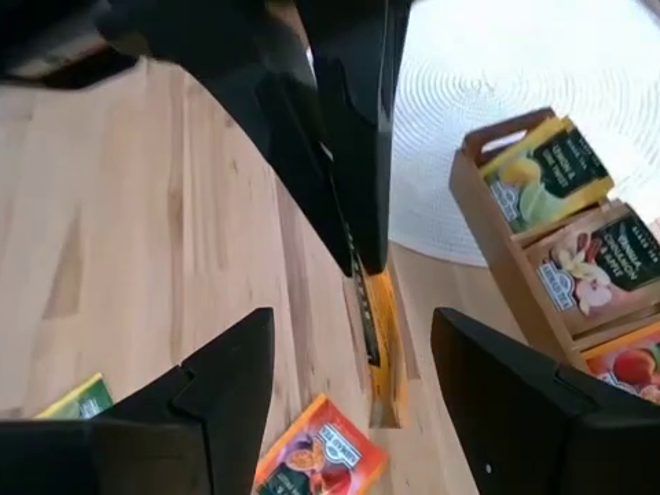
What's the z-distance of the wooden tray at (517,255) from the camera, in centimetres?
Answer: 30.0
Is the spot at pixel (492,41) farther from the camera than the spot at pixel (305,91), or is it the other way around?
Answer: spot at pixel (492,41)
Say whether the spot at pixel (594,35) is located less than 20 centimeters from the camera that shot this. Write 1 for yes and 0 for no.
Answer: 0
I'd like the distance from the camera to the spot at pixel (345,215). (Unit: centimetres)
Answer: 10.7
